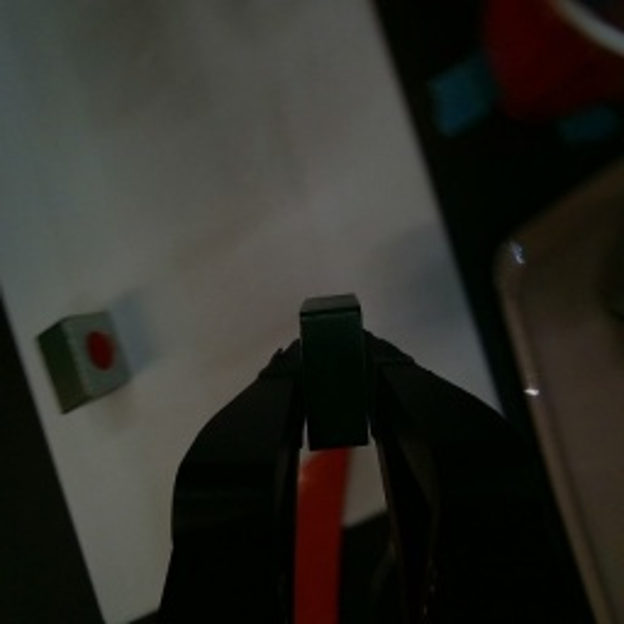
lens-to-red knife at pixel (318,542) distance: 22.1 centimeters
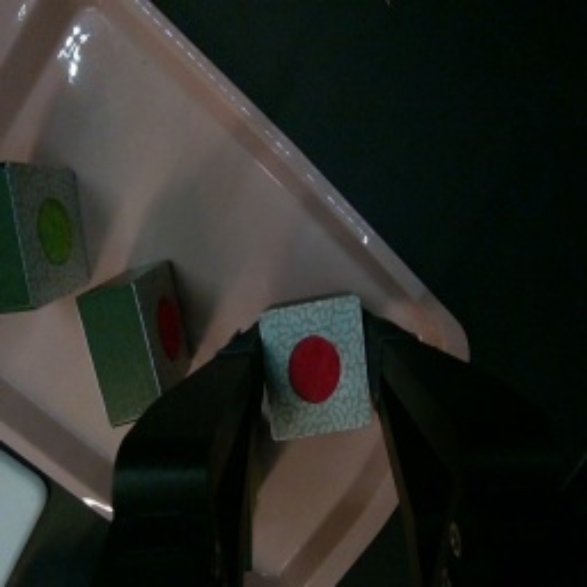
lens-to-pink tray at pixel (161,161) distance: 14.6 centimeters
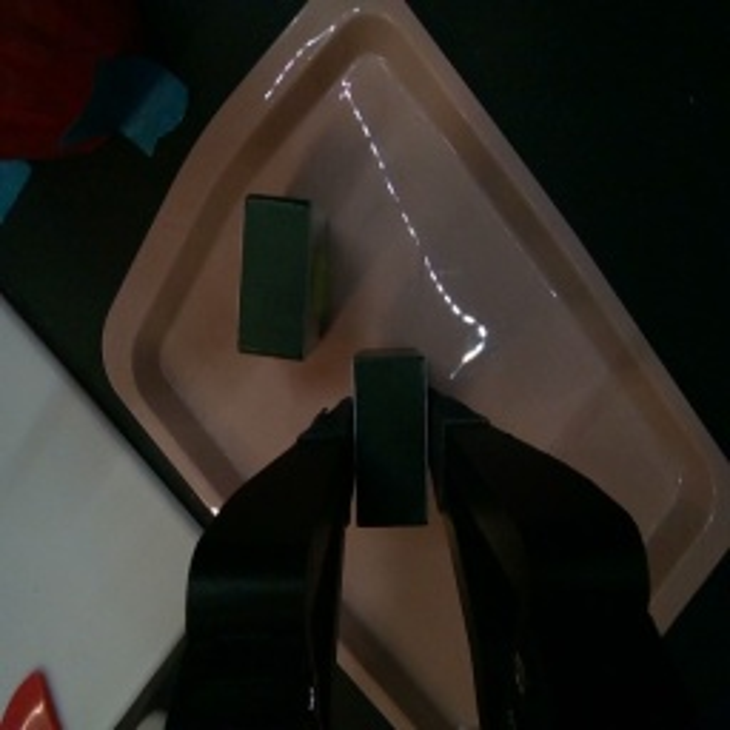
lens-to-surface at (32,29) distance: 11.1 centimeters
